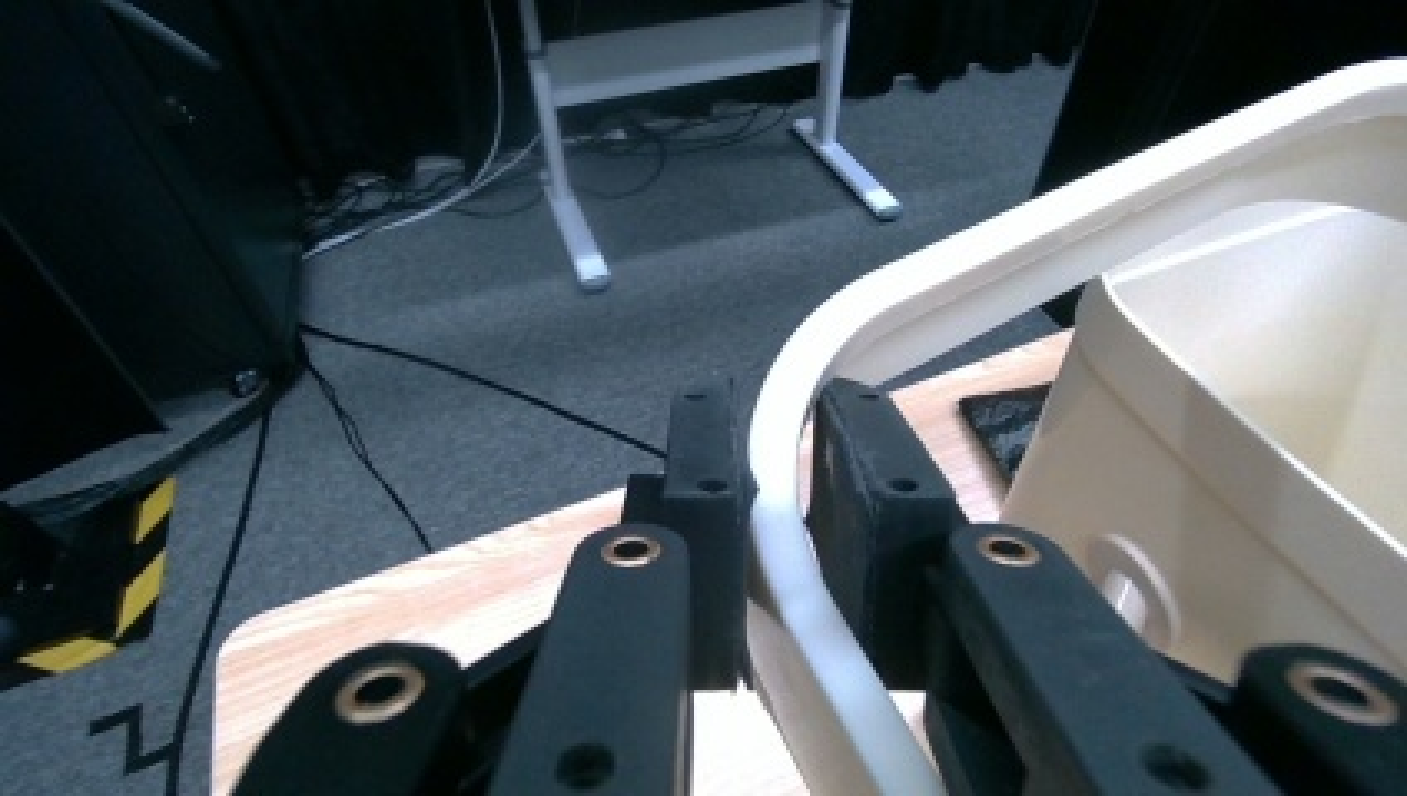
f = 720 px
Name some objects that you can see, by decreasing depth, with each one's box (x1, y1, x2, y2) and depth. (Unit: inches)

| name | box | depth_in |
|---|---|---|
| black cable | [305, 176, 385, 235] | 72.0 |
| black curtain | [216, 0, 1095, 196] | 70.0 |
| white metal stand | [518, 0, 903, 292] | 65.4 |
| black curtain | [1035, 0, 1407, 192] | 48.3 |
| black cable | [20, 371, 295, 524] | 47.7 |

